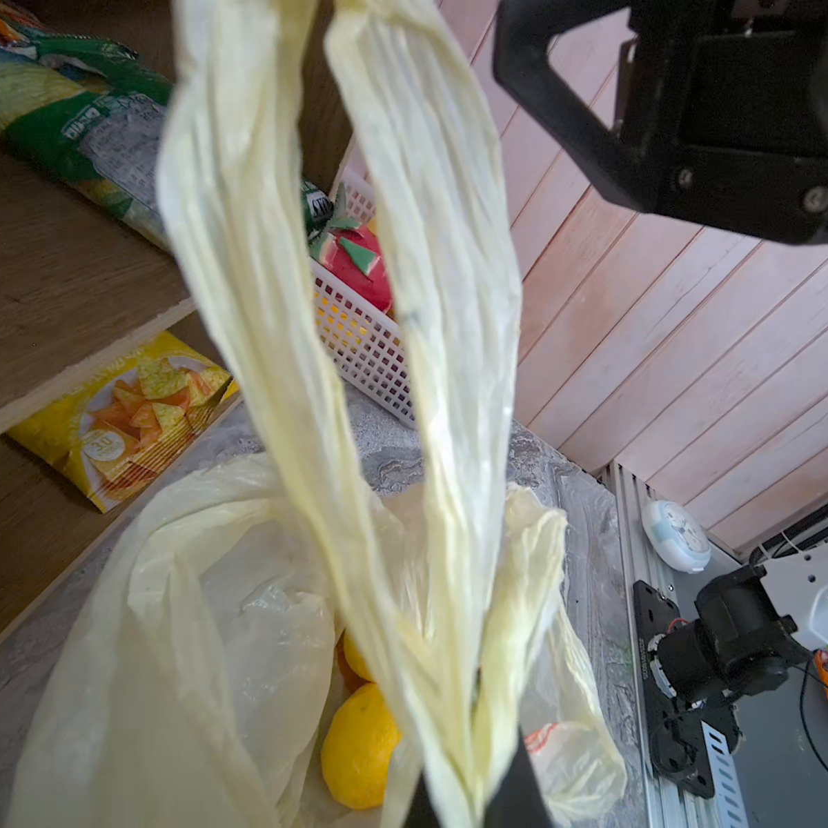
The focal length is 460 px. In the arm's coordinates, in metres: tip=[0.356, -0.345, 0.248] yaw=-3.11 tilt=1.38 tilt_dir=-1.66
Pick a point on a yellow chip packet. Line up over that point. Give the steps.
Yellow chip packet: at (116, 429)
Where the gripper would land: (356, 783)
Gap right in the image: about -0.143 m
Gap up in the image: about 0.182 m
Image right, in the arm's axes = (cos(yaw), sin(yaw)) = (cos(-3.11), sin(-3.11)) = (-1.000, -0.032)
Image up, in the arm's axes = (-sin(yaw), cos(yaw)) = (0.032, -1.000)
Move = gap right * image right + gap up * image up = -0.143 * (-1.000, -0.032) + 0.182 * (0.032, -1.000) = (0.149, -0.177) m
Target = tip + move = (0.356, -0.345) + (0.149, -0.177) = (0.505, -0.522) m
Length of the move = sqrt(0.149^2 + (-0.177)^2) = 0.231 m
Lined up already (within 0.02 m)? 0.231 >= 0.02, so no
